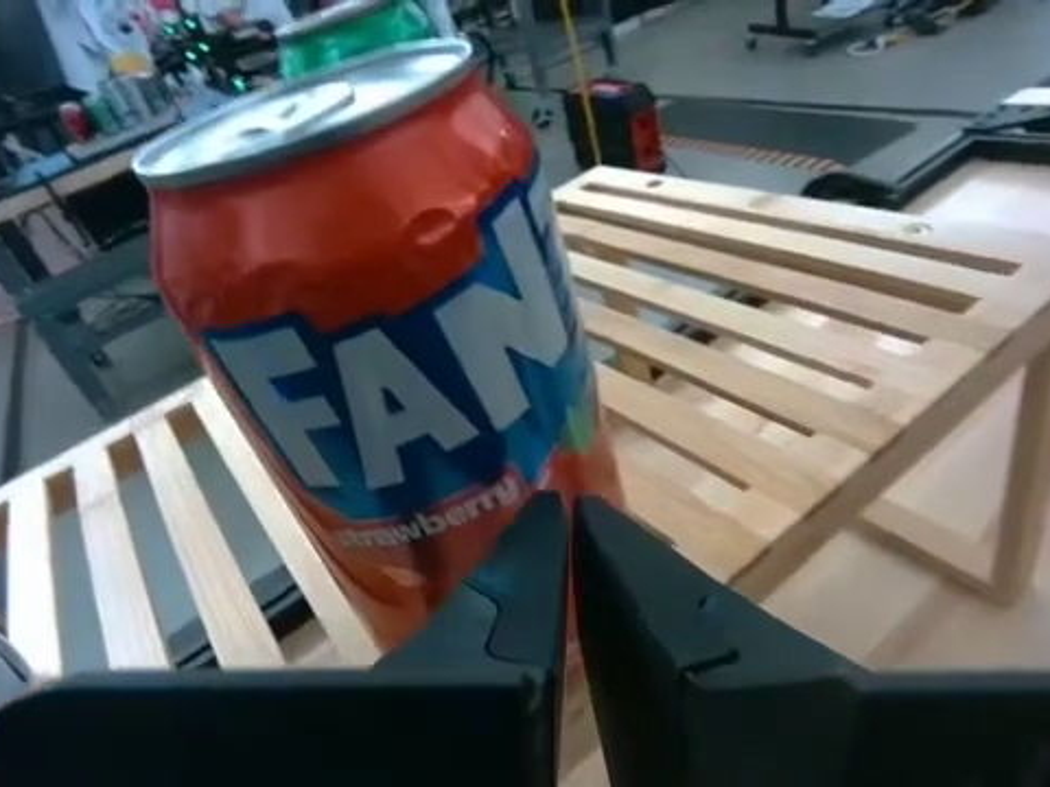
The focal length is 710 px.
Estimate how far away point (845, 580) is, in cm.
34.3
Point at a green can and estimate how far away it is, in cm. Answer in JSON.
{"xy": [318, 42], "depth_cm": 25.1}
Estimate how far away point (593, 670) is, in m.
0.088
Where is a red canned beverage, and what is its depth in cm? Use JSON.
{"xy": [362, 265], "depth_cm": 9.7}
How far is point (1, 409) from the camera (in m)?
3.020
